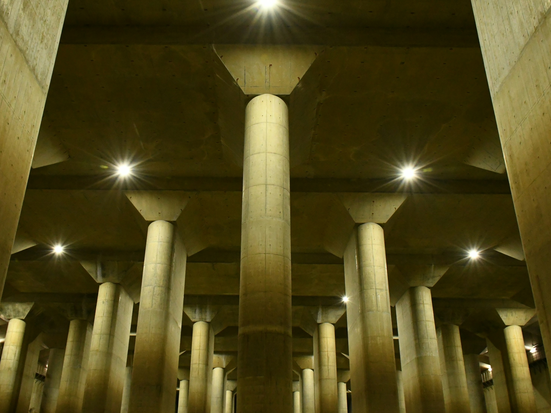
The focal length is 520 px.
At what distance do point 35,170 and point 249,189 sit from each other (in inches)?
425

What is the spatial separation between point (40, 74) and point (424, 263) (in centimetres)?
2014

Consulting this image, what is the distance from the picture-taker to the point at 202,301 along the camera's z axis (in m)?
31.0

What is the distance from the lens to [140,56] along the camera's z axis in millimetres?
13447

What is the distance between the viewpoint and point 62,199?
66.1 feet

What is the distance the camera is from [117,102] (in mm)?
15163

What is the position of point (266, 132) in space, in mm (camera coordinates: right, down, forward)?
(-212, -1720, 12052)

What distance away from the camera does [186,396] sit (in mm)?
44888

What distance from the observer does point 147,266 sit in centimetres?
1831

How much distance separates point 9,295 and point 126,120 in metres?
19.6

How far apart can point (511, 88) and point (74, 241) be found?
20.7 meters

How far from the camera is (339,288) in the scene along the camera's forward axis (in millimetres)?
29357

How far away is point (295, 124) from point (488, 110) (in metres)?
5.87

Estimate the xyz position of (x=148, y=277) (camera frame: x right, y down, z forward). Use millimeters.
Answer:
(-4456, 2465, 18043)

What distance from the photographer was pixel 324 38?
43.1ft

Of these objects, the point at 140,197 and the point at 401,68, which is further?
the point at 140,197

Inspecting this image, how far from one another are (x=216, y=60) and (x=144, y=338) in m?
9.50

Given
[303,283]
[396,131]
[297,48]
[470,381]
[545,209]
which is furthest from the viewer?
[470,381]

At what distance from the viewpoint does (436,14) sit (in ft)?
42.0

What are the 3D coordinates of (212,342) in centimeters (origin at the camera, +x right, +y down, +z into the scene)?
(-402, 856, 3275)

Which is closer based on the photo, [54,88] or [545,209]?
[545,209]

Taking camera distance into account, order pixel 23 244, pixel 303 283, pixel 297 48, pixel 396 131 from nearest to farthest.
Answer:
pixel 297 48 → pixel 396 131 → pixel 23 244 → pixel 303 283

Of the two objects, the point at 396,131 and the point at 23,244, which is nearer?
the point at 396,131
